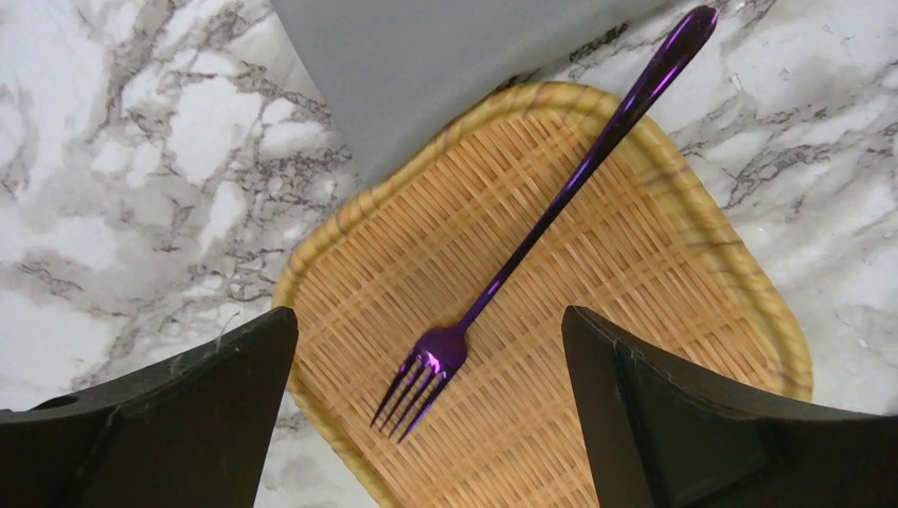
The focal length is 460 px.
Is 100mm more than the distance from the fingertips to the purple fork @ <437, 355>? yes
